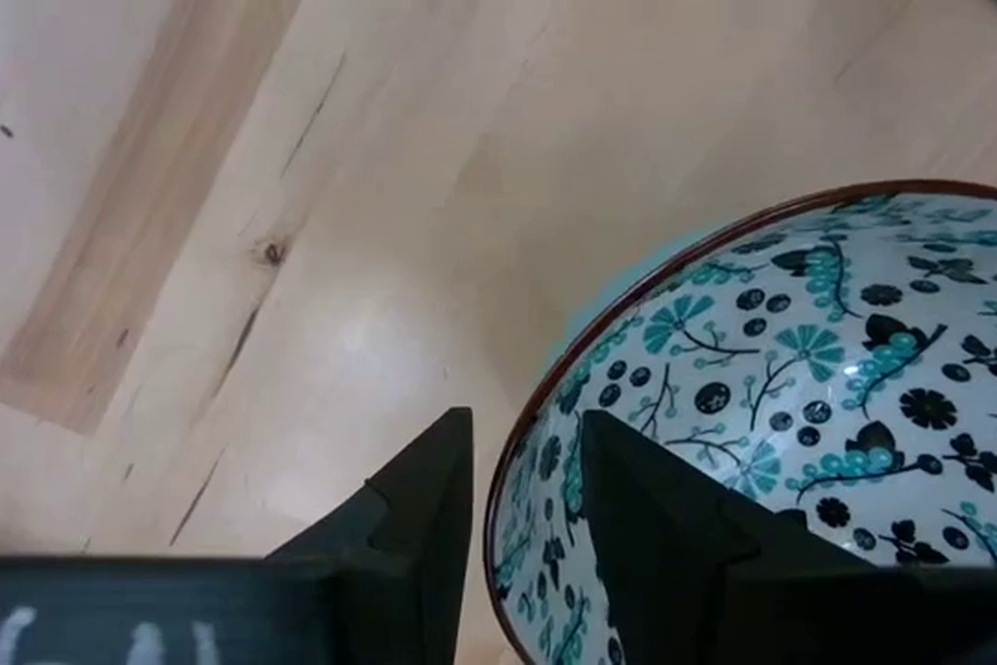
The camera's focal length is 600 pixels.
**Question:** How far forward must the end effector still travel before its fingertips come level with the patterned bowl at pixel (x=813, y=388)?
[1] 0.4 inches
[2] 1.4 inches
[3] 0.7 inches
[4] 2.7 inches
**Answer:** 2

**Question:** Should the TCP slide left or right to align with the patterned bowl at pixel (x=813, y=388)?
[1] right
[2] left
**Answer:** 1

